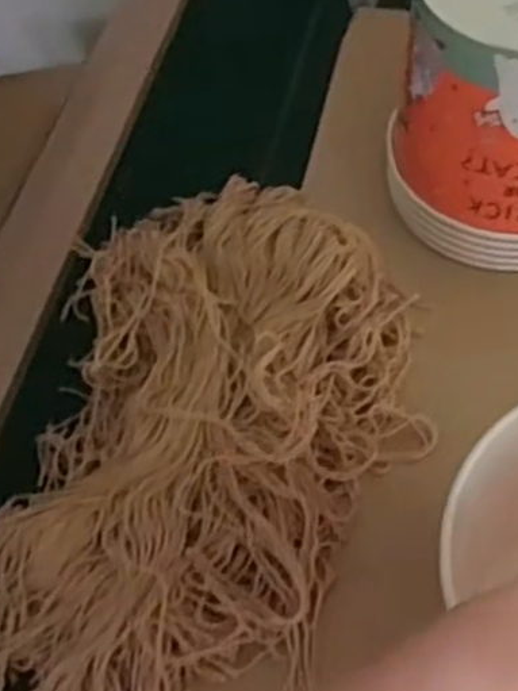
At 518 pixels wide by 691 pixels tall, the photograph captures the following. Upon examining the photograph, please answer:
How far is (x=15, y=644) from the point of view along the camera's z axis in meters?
0.49

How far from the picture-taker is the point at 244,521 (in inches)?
19.35

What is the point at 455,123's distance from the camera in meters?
0.51

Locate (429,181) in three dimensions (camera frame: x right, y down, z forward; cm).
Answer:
(10.4, -10.0, 55.7)

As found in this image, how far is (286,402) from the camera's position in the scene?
19.06 inches

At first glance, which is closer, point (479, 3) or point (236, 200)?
point (479, 3)

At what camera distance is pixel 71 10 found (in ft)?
4.21

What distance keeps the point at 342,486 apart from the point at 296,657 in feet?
0.29

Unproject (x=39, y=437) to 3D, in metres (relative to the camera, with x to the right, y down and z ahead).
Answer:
(-0.125, 0.052, 0.563)

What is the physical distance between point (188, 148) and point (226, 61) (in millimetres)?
93

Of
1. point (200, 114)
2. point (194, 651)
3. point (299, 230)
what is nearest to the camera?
point (194, 651)

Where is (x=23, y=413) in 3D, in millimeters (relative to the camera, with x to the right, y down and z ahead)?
(-138, 39, 579)

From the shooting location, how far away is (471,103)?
0.49 metres

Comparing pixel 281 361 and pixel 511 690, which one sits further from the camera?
pixel 281 361

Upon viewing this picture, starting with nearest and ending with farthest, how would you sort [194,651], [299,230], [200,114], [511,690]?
1. [511,690]
2. [194,651]
3. [299,230]
4. [200,114]

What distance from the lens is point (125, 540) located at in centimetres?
48.4

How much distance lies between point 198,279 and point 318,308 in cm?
7.5

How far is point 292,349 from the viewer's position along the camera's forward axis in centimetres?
52.3

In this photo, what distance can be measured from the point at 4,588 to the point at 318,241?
239 millimetres

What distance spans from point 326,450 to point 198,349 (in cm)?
8.9

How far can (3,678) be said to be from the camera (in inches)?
19.58

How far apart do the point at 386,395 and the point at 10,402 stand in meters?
0.22

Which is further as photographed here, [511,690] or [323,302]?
[323,302]
